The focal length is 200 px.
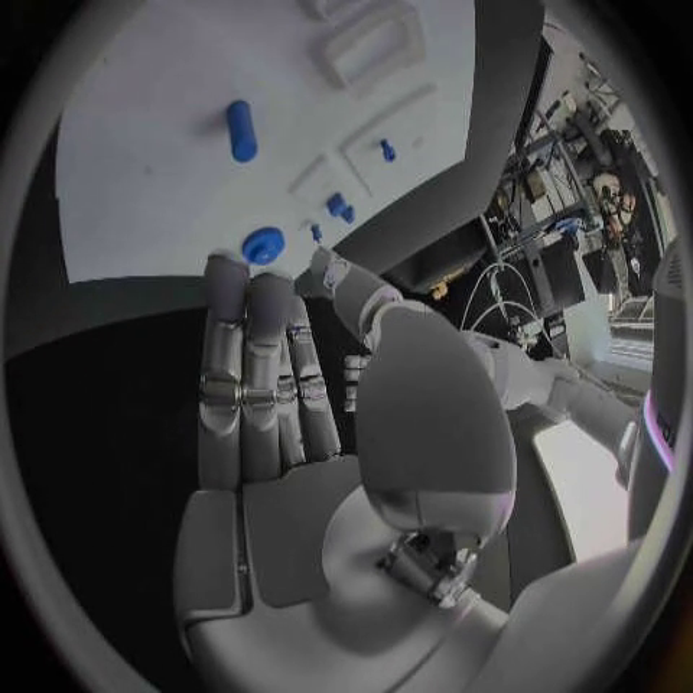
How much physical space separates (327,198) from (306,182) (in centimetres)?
4.4

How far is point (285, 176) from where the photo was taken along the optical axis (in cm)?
16.6

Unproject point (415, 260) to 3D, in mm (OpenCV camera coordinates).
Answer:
(558, -509, 1340)

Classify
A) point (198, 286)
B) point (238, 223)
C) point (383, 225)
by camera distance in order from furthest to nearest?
point (383, 225), point (198, 286), point (238, 223)

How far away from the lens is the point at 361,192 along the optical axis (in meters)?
0.243

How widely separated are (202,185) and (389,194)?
0.262 metres

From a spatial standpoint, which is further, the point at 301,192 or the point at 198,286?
the point at 198,286

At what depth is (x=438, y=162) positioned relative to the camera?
223mm

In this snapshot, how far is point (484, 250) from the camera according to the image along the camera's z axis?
106.9 centimetres

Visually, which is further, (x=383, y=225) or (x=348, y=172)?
(x=383, y=225)

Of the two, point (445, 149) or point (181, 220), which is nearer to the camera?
point (181, 220)

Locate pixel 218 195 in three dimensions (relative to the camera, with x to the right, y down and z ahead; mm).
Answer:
(-116, -115, 142)

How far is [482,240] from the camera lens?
3.491ft

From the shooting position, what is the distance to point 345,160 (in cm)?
17.7

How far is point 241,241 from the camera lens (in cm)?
22.2

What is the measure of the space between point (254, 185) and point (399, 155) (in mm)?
173

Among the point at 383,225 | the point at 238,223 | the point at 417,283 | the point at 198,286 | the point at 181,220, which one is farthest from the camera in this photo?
the point at 417,283

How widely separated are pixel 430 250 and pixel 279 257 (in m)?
1.302

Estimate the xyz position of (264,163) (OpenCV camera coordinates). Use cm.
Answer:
(-7.0, -13.4, 14.1)

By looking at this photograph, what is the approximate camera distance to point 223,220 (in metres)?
0.173

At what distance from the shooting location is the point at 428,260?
1.306 meters

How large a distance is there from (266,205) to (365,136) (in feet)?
0.407

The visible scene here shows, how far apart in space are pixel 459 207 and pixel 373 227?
0.273 metres
